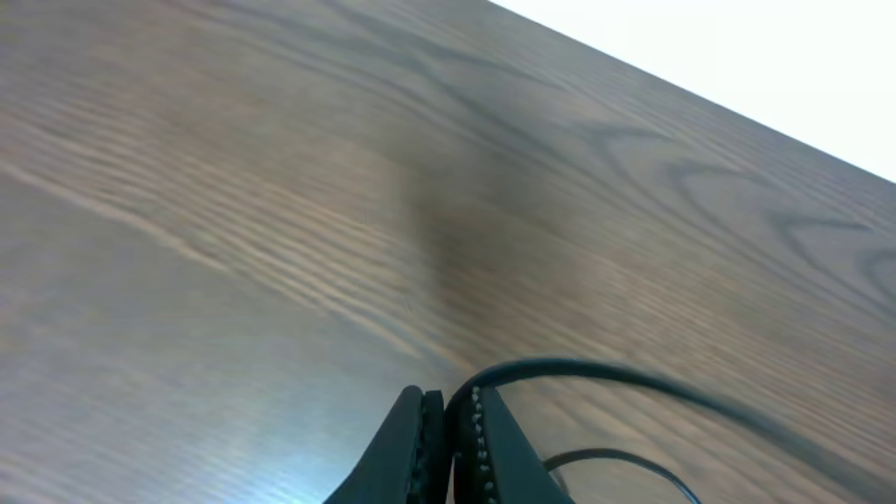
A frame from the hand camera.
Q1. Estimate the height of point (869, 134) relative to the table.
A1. 3.7cm

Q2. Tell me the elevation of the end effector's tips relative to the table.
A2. 26.0cm

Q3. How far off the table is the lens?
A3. 36.0cm

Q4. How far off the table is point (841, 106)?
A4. 5.2cm

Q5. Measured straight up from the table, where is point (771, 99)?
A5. 2.9cm

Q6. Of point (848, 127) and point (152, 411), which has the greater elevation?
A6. point (848, 127)

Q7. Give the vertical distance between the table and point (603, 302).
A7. 0.0cm

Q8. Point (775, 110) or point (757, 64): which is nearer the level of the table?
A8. point (775, 110)

